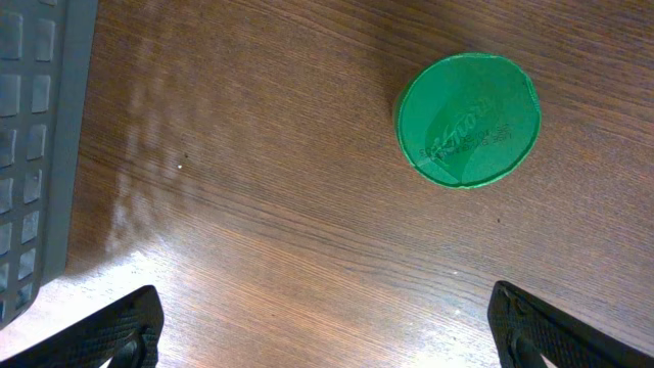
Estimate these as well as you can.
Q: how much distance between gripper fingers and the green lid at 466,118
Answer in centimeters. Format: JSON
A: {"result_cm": 11.3}
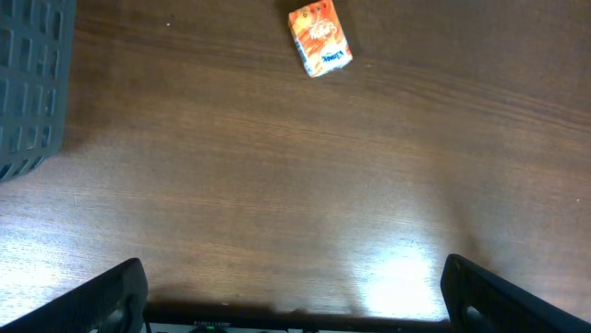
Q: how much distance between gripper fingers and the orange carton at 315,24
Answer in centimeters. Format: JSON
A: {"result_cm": 31.3}
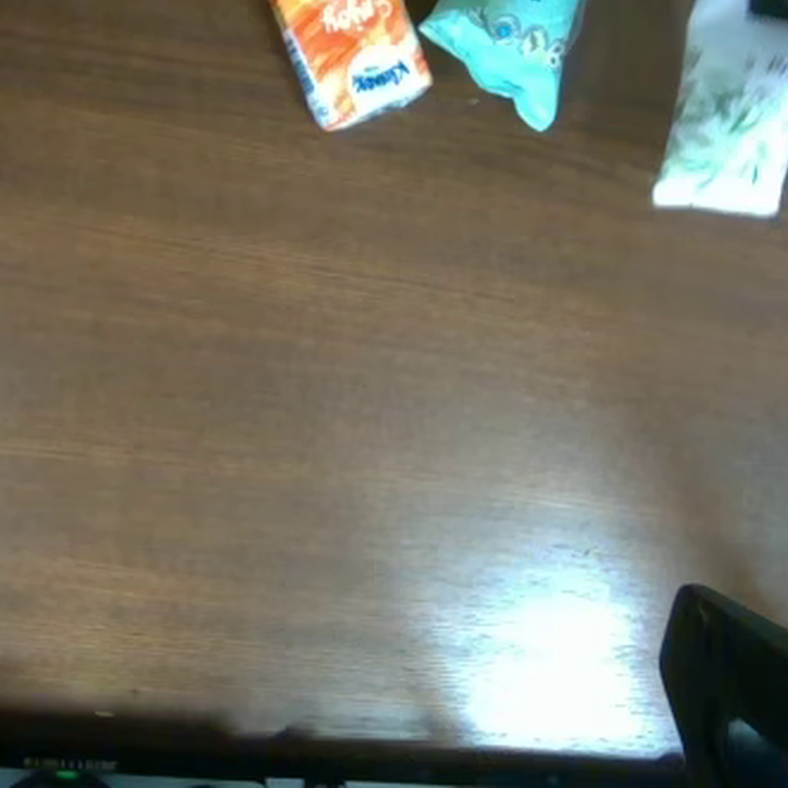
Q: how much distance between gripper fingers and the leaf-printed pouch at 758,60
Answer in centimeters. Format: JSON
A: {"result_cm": 36.1}
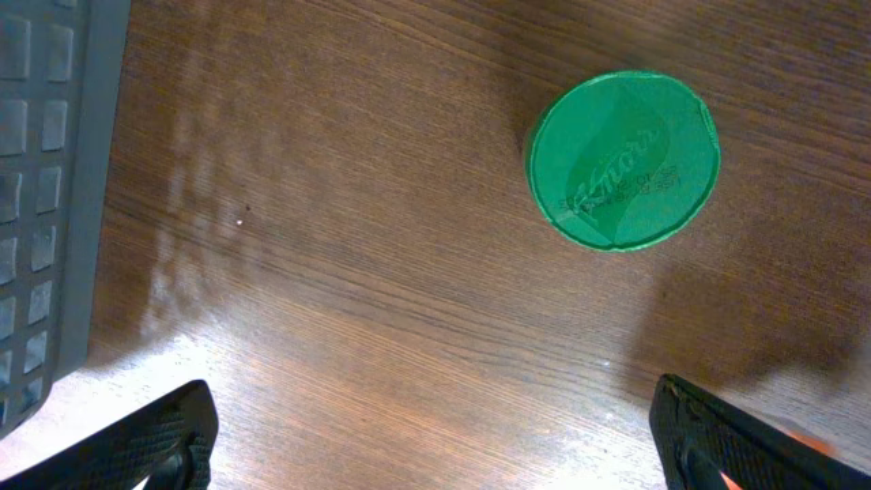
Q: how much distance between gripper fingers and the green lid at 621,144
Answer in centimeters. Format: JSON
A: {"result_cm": 11.4}
